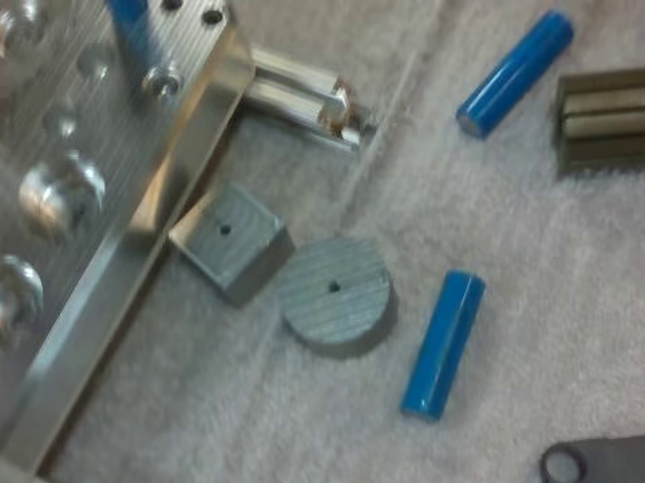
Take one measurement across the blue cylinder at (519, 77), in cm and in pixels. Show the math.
Real span ~ 1.7 cm
Edge pixels: (502, 61), (530, 86)
Span in the image = sqrt((530 - 502)**2 + (86 - 61)**2) = 38 px
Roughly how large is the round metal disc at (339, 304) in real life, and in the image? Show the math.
Real span ~ 5.3 cm
Edge pixels: (321, 241), (354, 357)
Span in the image = sqrt((354 - 321)**2 + (357 - 241)**2) = 121 px
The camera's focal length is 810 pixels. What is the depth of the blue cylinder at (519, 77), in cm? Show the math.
Distance from the camera = focal length * real span / span in the image = 810 * 1.7 / 38 = 36.2 cm
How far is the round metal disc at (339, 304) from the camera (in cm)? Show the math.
Distance from the camera = focal length * real span / span in the image = 810 * 5.3 / 121 = 35.5 cm
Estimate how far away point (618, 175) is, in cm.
37.1
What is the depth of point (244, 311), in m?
0.387
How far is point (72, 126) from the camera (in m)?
0.366
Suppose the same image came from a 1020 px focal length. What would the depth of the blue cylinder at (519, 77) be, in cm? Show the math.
Distance from the camera = focal length * real span / span in the image = 1020 * 1.7 / 38 = 45.6 cm
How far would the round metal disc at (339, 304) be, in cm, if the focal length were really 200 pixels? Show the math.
Distance from the camera = focal length * real span / span in the image = 200 * 5.3 / 121 = 8.8 cm
